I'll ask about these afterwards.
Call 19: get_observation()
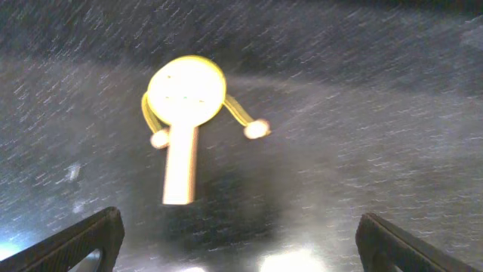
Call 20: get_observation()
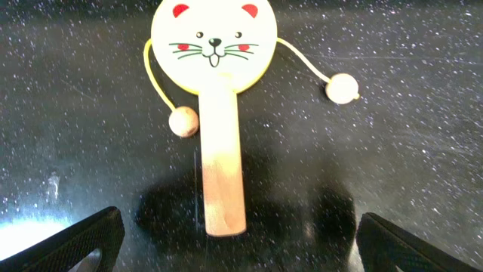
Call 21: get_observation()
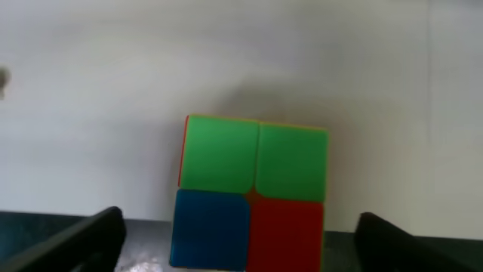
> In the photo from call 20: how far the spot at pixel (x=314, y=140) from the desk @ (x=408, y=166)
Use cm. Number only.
4.0
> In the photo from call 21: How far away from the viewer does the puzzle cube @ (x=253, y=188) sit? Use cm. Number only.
9.8
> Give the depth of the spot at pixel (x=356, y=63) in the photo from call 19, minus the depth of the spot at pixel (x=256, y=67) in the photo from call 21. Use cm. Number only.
4.8
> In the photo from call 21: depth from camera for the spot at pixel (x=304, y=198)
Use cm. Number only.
9.8
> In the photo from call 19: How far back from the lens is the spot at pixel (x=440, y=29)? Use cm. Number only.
20.3
